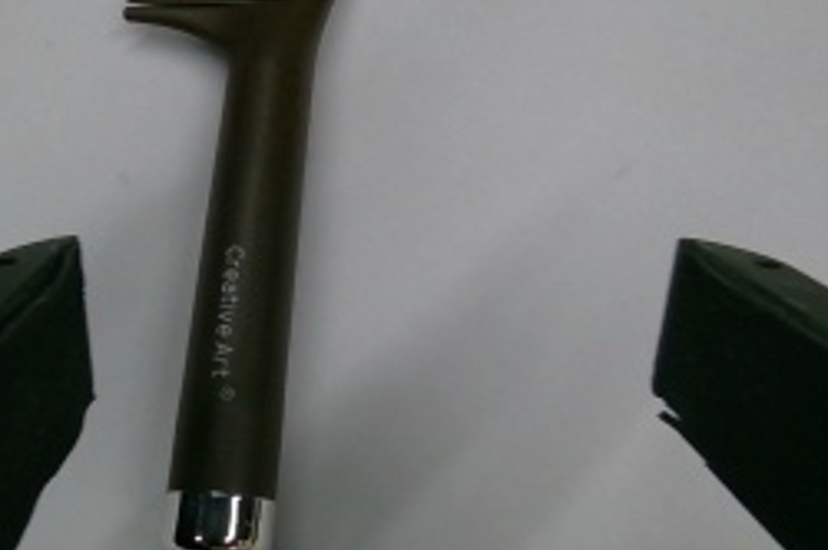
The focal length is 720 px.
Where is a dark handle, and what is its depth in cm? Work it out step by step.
Pixel: (236, 349)
Endpoints: (201, 267), (294, 275)
Size in pixels = sqrt((294 - 201)**2 + (275 - 267)**2) = 93 px
True size ~ 1.7 cm
Depth = focal length * true size / size in pixels = 720 * 1.7 / 93 = 13.2 cm
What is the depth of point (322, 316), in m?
0.15
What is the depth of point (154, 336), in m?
0.15
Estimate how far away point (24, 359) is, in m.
0.08
